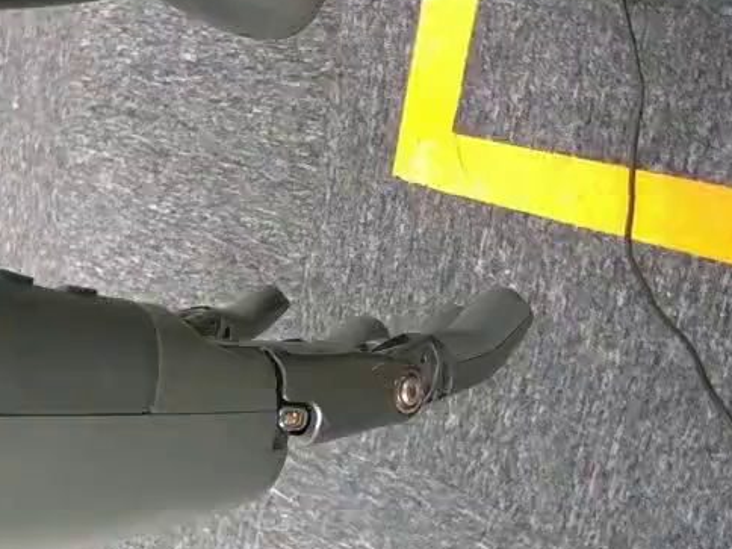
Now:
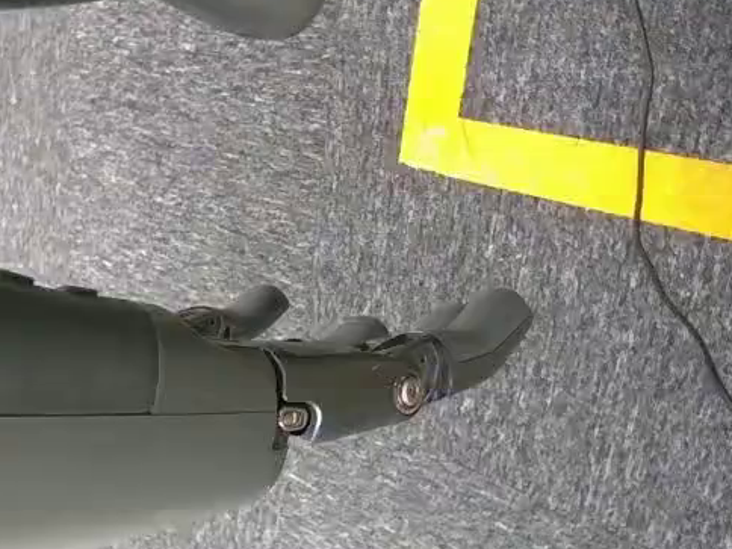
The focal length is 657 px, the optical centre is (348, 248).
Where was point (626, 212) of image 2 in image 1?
[616, 230]
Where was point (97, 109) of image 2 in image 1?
[97, 116]
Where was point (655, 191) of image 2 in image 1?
[645, 210]
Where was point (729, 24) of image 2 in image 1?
[719, 48]
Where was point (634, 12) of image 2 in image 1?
[627, 34]
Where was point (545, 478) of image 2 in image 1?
[528, 498]
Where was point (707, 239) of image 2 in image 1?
[694, 259]
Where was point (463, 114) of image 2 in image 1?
[457, 129]
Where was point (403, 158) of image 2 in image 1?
[396, 171]
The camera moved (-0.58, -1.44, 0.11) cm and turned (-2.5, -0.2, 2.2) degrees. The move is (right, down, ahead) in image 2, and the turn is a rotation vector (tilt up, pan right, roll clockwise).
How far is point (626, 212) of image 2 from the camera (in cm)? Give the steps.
Match in image 1: (616, 230)
Lens distortion: small
Corrected for the turn = (616, 230) rotated by (2.5, 0.2, -2.2) degrees = (618, 191)
Shift in y = 191 - 212 = -21 px
Pixels from centre = 191 - 248 = -57 px
Depth = (focal length * move down - pixels from centre * move ahead) / shift = (657 * (-1.44) - (-57) * 0.11) / (-21) = (-946.08 - (-6.27)) / (-21) = -939.81 / (-21) = 44.8 cm
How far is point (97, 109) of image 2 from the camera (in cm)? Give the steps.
Match in image 1: (97, 116)
Lens distortion: small
Corrected for the turn = (97, 116) rotated by (2.5, 0.2, -2.2) degrees = (92, 96)
Shift in y = 96 - 109 = -13 px
Pixels from centre = 96 - 248 = -152 px
Depth = (focal length * move down - pixels from centre * move ahead) / shift = (657 * (-1.44) - (-152) * 0.11) / (-13) = (-946.08 - (-16.72)) / (-13) = -929.36 / (-13) = 71.5 cm
